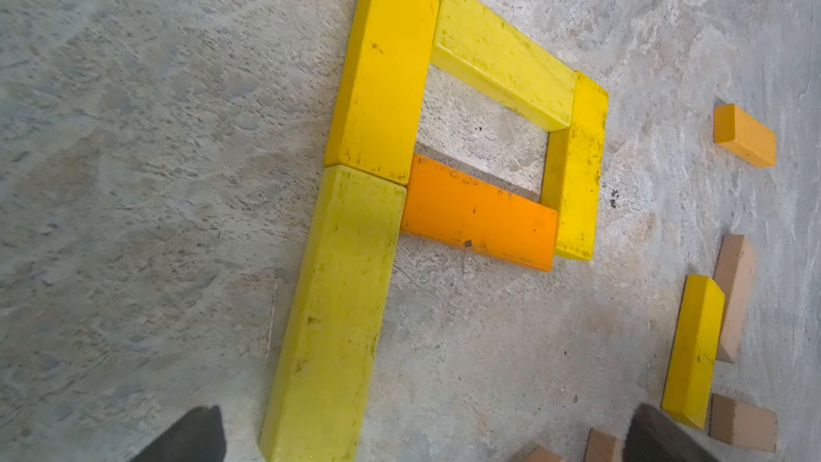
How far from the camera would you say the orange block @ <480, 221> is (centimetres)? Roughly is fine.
17 centimetres
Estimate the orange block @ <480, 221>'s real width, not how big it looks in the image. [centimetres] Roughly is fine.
3 centimetres
